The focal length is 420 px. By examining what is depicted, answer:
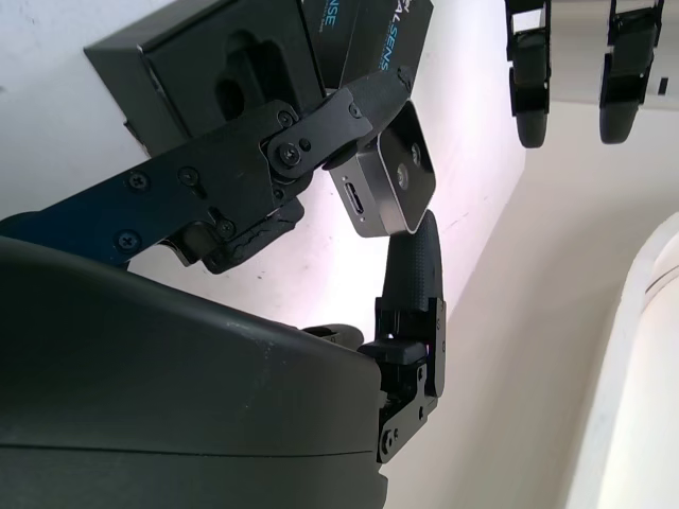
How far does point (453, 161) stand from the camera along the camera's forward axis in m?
0.516

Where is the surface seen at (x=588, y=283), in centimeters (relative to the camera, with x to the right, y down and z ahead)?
(57.5, 6.6, 99.5)

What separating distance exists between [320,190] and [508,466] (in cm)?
77.3

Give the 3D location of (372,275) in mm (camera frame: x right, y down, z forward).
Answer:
(24, 19, 418)

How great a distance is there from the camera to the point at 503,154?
694 millimetres

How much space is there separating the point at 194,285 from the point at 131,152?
0.080m

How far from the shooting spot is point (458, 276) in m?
0.680

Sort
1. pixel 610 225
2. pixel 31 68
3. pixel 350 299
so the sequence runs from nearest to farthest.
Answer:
pixel 31 68, pixel 350 299, pixel 610 225

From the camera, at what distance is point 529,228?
3.711ft

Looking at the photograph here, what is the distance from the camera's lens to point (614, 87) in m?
0.257

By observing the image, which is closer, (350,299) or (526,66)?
(526,66)

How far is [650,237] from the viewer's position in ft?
2.562

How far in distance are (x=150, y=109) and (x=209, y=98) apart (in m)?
0.022

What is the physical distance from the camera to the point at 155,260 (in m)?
0.204

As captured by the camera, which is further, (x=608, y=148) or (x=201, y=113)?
(x=608, y=148)

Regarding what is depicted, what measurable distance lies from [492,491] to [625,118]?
771mm

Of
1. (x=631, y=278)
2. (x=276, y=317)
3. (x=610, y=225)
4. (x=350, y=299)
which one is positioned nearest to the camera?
(x=276, y=317)

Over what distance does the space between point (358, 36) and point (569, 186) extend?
112.5 centimetres

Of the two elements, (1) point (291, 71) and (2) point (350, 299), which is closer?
(1) point (291, 71)

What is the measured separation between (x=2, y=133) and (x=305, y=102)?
12.1 cm

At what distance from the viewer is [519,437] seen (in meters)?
0.847

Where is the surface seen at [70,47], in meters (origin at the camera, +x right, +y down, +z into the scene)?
(-0.101, -0.076, 0.149)

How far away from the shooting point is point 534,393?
0.890 m
